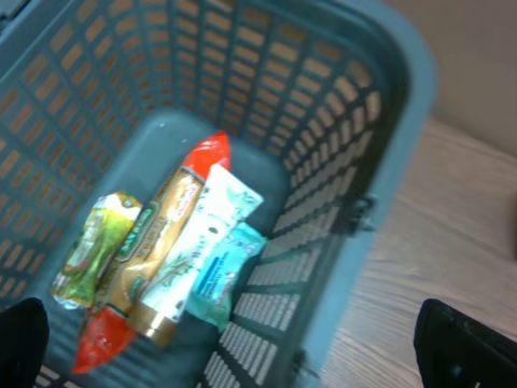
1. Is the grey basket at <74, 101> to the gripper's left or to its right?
left
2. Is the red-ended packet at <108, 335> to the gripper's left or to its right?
left
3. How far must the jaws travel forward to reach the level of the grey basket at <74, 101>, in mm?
275 mm
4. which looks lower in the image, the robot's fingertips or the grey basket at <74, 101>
the robot's fingertips
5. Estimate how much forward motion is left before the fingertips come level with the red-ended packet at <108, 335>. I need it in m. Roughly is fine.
0.19 m
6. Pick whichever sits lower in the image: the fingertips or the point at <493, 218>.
the fingertips
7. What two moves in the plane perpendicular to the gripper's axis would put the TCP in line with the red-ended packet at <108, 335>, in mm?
left: 120 mm, down: 215 mm
